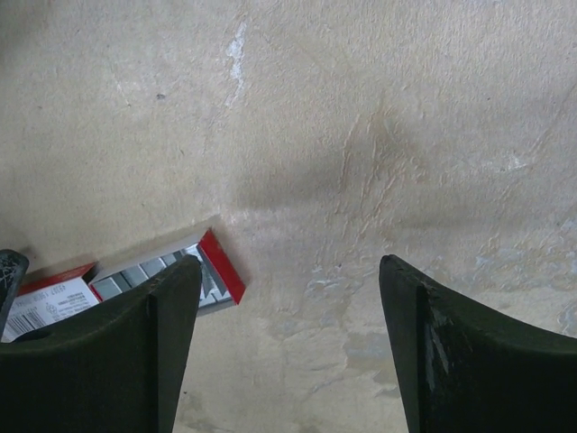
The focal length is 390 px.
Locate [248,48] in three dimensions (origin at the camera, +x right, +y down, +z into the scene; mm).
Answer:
(-15, -62, 145)

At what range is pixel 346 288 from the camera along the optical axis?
0.602 ft

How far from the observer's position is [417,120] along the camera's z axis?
14.6cm

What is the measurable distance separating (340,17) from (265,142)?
0.173ft

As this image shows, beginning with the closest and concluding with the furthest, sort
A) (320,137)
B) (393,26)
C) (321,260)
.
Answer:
(393,26) < (320,137) < (321,260)

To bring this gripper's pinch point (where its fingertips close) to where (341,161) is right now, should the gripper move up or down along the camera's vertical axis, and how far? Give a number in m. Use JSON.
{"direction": "up", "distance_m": 0.040}

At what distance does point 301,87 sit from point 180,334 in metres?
0.10

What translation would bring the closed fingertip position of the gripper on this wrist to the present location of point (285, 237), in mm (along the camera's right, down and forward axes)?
(-2, -8, 27)

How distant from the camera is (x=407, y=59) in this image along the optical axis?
138mm

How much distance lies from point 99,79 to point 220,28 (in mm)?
55

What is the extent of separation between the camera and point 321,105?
0.491ft

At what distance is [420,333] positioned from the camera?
102 millimetres

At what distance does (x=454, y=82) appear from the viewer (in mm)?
139

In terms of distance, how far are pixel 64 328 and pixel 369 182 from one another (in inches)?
4.64

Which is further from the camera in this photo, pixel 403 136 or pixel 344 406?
pixel 344 406

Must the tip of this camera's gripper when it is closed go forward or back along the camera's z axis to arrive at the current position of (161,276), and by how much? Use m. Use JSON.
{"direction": "back", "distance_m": 0.031}

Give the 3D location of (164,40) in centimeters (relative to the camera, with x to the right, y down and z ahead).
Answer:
(-4.7, -6.6, 14.8)

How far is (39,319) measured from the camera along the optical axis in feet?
0.67

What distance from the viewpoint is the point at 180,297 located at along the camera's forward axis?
0.403 ft

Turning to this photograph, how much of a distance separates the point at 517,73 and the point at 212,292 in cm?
15.1

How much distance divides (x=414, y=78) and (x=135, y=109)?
11.0 cm

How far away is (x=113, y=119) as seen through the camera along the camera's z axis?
0.17 meters

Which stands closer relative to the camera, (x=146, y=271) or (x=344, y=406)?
(x=146, y=271)

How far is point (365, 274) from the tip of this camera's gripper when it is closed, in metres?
0.05

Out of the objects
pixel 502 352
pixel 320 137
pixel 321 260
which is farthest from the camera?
pixel 321 260

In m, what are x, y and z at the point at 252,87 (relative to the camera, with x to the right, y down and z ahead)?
(-0.014, -0.049, 0.151)

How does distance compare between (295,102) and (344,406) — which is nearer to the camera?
(295,102)
